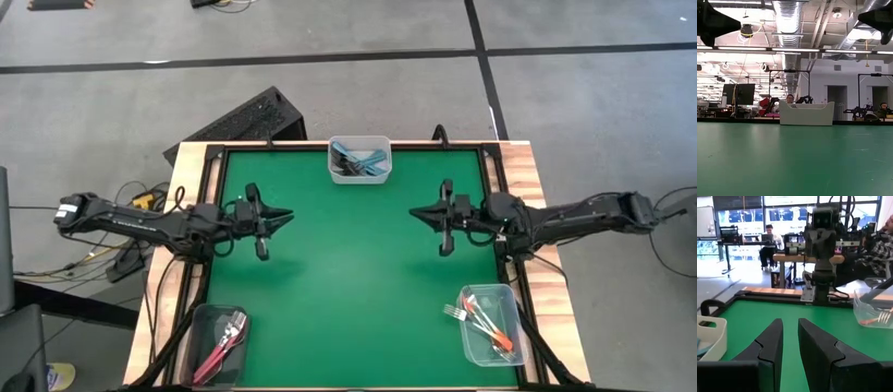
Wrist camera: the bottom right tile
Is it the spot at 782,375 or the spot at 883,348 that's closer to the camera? The spot at 782,375
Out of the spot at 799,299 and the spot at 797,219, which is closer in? The spot at 799,299
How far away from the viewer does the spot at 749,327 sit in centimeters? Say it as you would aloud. Fifty-five centimetres
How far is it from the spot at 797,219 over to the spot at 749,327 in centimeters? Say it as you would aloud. Four hundred twenty-three centimetres
